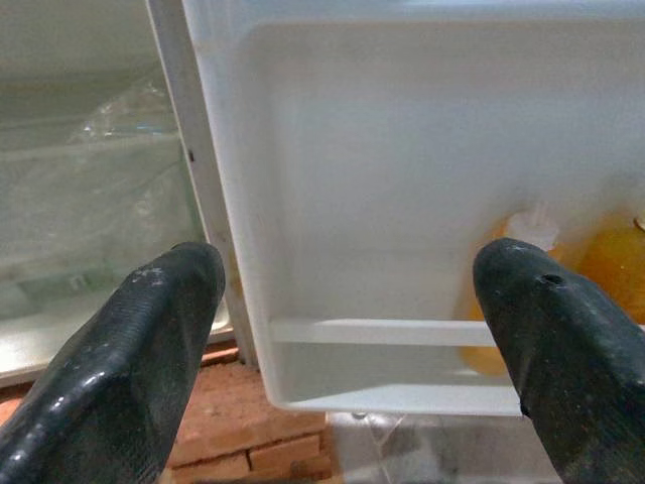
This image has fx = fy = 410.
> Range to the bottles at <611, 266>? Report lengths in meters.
0.33
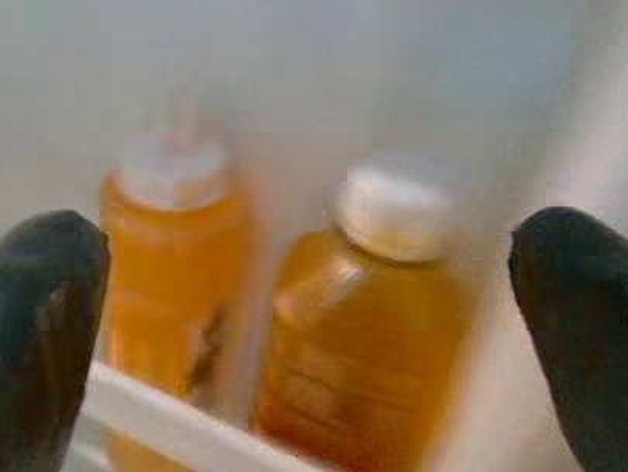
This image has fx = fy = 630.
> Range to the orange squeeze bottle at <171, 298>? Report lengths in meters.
0.24
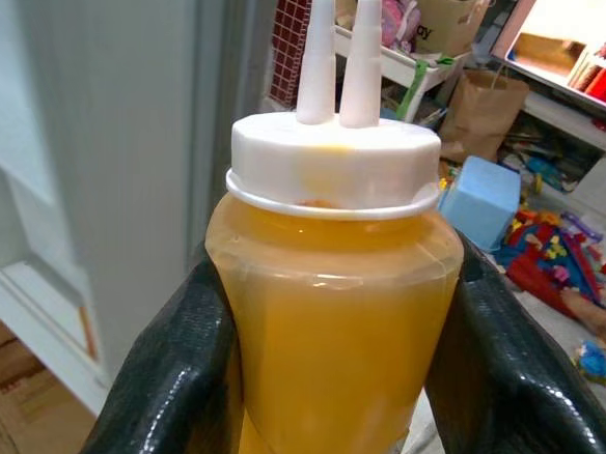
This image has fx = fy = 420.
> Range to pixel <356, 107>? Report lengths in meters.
0.07
